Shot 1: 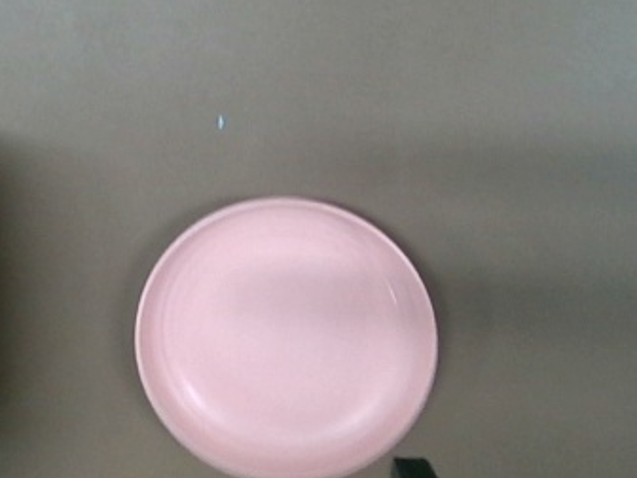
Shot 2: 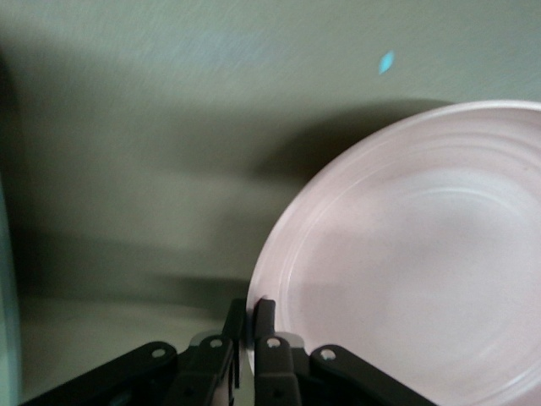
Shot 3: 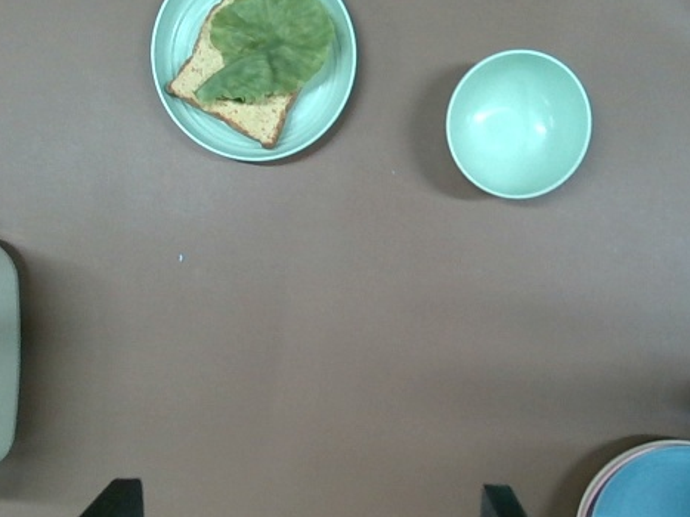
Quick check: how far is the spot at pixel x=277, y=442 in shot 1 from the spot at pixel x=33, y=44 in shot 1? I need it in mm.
Approx. 319 mm.
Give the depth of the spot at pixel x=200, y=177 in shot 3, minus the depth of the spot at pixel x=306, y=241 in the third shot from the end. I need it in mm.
100 mm.
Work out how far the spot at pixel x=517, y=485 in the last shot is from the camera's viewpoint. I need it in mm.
Approx. 607 mm.
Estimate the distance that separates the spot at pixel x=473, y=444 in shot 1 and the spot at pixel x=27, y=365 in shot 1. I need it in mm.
Approx. 320 mm.
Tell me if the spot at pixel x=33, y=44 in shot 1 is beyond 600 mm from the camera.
No.
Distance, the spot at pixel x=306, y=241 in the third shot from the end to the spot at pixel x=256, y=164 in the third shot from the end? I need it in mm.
Approx. 61 mm.
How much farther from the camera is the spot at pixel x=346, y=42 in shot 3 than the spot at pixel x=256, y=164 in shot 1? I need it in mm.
84 mm.
